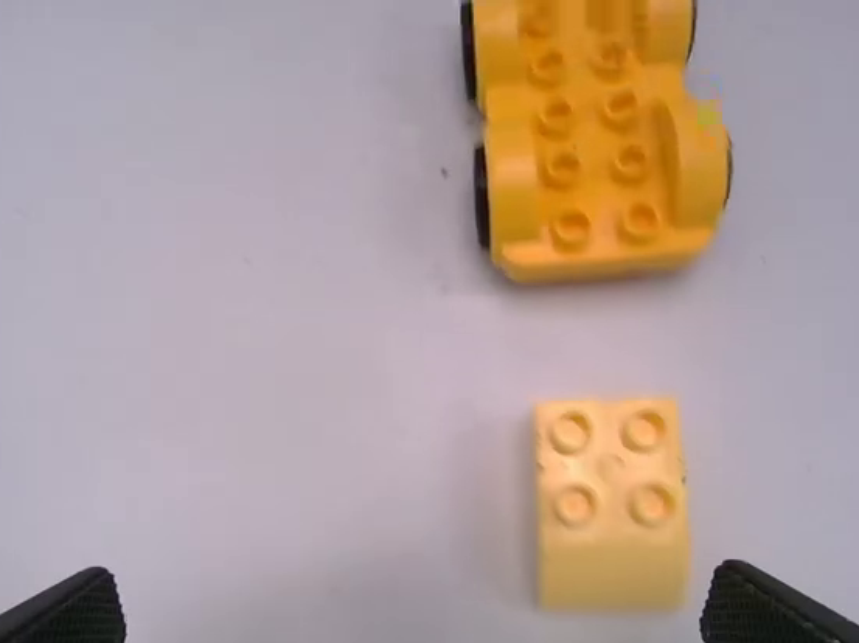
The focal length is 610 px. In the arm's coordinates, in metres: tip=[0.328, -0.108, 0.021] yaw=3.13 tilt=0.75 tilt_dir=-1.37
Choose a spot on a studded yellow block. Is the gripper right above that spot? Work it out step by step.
Studded yellow block: pixel (611, 472)
Going straight down, the gripper lands at: (460, 580)
Gap right in the picture ≈ 0.037 m
Gap up in the picture ≈ 0.023 m
Picture right, in the arm's axes = (cos(yaw), sin(yaw)) = (cos(3.13), sin(3.13)) = (-1.000, 0.012)
Picture up, in the arm's axes = (-sin(yaw), cos(yaw)) = (-0.012, -1.000)
Move = gap right · picture right + gap up · picture up = 0.037 · (-1.000, 0.012) + 0.023 · (-0.012, -1.000) = (-0.037, -0.023) m
Target = tip + move = (0.328, -0.108) + (-0.037, -0.023) = (0.291, -0.131) m
Distance to move = √((-0.037)² + (-0.023)²) = 0.044 m
Lined up (within 0.02 m)? 0.044 ≥ 0.02, so no
